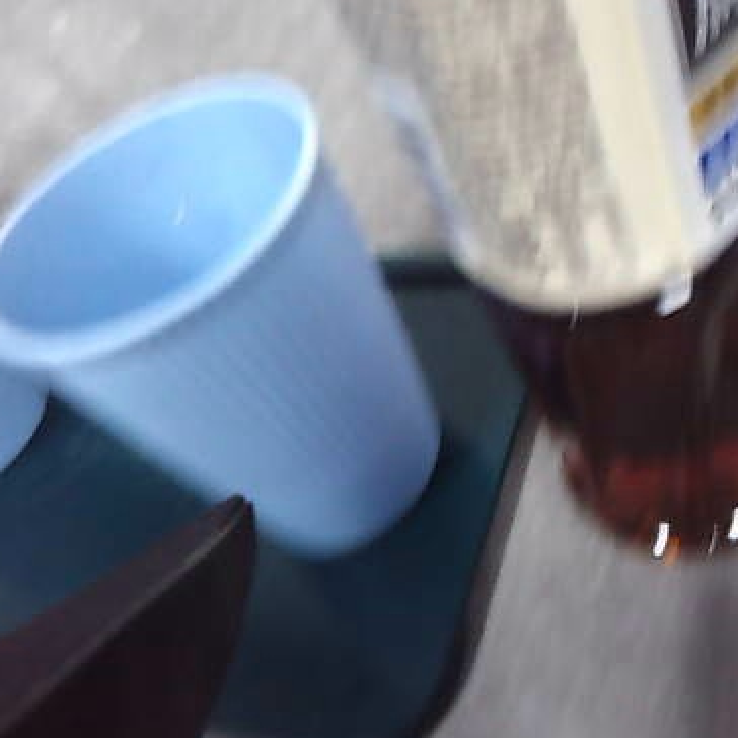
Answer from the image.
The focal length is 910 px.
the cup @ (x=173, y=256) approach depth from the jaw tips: 14 cm
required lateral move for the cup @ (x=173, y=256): left
